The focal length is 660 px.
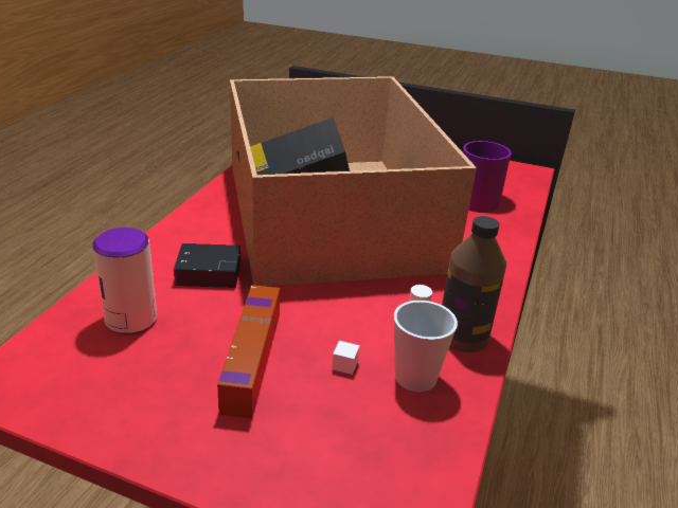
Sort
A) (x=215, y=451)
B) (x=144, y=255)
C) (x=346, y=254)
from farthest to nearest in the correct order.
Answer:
1. (x=346, y=254)
2. (x=144, y=255)
3. (x=215, y=451)

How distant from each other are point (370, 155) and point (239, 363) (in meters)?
0.67

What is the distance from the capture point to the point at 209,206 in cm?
110.9

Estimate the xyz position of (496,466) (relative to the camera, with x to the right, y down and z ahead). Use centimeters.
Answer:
(40.6, 54.9, 172.6)

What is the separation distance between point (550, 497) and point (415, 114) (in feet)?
3.54

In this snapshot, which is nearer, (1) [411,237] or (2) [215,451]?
(2) [215,451]

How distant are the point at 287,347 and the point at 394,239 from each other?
226 mm

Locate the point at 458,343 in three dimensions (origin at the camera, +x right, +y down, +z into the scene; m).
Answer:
(0.147, 0.111, 0.825)

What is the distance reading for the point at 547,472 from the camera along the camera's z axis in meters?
1.72

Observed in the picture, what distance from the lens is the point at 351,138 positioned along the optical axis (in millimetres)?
1260

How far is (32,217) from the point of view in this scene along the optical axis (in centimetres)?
264.9

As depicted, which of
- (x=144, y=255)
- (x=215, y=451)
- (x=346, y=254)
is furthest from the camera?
(x=346, y=254)

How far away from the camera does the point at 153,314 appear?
32.41 inches

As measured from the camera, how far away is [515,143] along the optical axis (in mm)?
1348

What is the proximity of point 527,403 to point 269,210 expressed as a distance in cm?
133.6

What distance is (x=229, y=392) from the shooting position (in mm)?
691

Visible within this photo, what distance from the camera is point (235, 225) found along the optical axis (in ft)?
3.48

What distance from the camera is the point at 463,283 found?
78.1 cm

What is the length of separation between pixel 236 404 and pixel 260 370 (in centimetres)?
4.9

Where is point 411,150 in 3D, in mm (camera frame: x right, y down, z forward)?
(123, -175, 1126)

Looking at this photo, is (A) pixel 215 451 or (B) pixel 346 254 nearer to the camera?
(A) pixel 215 451

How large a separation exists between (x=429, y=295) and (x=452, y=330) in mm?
102

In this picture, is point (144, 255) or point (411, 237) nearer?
point (144, 255)
